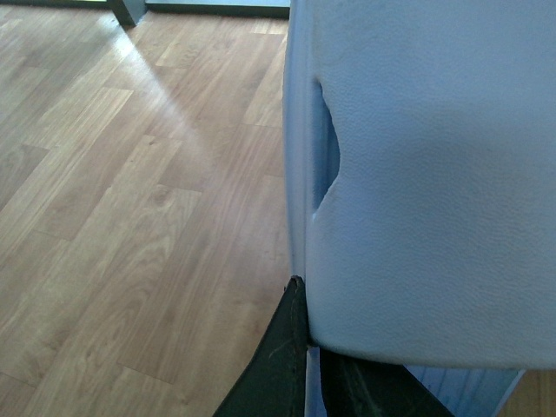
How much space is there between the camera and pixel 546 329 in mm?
60

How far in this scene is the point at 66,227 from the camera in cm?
70.7

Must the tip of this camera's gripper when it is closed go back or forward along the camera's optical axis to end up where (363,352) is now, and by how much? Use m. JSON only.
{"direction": "back", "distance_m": 0.037}

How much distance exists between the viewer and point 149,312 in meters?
0.569

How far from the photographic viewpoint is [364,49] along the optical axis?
2.67 inches

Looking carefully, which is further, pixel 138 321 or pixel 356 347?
pixel 138 321

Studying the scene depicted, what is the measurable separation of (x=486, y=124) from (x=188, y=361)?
21.27 inches

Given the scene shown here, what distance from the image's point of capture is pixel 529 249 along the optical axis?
0.060 m

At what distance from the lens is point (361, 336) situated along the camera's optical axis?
0.068m

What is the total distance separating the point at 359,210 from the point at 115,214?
2.376 ft

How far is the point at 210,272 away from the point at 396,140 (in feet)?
1.825

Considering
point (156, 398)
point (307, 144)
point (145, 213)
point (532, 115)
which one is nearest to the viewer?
point (532, 115)

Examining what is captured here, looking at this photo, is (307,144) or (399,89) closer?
(399,89)

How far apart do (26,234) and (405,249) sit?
0.845 m

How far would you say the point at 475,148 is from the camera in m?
0.061

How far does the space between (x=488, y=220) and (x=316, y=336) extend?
43 mm

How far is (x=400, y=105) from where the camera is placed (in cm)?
6.4

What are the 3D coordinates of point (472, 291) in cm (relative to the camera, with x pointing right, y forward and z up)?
(3.5, 6.2, -1.4)

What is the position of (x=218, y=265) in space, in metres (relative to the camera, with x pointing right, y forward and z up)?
(-0.101, 0.596, -0.089)

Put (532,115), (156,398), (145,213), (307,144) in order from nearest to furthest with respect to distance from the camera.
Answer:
(532,115) < (307,144) < (156,398) < (145,213)

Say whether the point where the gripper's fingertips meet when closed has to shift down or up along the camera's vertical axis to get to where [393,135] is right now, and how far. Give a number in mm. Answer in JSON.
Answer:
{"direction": "up", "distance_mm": 36}

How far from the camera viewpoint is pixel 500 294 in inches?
2.41

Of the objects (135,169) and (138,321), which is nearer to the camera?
(138,321)

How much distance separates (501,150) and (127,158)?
0.830 meters

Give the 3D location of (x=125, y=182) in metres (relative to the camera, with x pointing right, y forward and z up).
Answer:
(-0.329, 0.748, 0.066)

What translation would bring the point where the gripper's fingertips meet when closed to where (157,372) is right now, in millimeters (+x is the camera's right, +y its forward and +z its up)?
(-188, 412, -216)

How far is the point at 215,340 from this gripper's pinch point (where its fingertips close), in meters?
0.469
